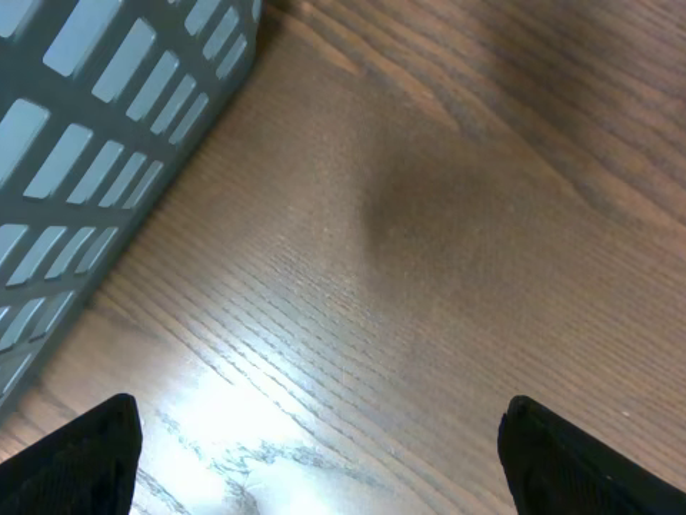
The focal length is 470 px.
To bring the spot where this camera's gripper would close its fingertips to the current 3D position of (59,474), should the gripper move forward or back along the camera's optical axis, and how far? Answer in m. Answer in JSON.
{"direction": "back", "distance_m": 0.027}

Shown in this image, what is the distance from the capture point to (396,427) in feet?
0.82

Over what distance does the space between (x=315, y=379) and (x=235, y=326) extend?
0.174 feet

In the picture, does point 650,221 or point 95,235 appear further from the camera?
point 650,221

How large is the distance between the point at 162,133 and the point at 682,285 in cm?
26.6

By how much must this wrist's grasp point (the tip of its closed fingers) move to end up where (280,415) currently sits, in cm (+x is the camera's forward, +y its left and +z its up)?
(15.9, 2.8, -5.3)

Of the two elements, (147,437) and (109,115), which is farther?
(147,437)

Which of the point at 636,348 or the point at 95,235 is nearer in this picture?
the point at 95,235

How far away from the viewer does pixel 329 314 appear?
0.25 meters

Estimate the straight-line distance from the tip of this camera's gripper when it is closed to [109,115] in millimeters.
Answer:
119

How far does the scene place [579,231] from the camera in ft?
0.82

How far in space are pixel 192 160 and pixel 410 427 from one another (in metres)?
0.19

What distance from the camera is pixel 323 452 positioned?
0.25 meters

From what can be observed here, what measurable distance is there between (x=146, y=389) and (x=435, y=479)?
0.17m

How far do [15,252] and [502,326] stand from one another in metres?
0.22

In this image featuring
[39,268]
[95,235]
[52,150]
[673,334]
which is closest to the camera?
[52,150]

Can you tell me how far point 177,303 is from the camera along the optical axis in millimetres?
256

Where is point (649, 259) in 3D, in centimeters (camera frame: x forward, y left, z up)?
(24.9, -15.9, -0.1)

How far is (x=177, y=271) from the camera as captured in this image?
0.26m

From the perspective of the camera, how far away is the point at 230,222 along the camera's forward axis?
0.842ft

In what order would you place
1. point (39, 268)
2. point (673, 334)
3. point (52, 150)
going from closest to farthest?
point (52, 150)
point (39, 268)
point (673, 334)

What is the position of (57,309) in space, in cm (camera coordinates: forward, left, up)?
(20.7, 13.3, -2.4)

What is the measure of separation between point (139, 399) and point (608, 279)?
0.864 ft

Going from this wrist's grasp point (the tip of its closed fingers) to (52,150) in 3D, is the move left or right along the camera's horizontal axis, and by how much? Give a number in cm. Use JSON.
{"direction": "left", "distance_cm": 7.9}

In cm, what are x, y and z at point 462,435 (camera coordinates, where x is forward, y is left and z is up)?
(25.0, -6.3, -9.5)

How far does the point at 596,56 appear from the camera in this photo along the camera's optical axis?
252mm

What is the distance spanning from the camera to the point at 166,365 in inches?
10.08
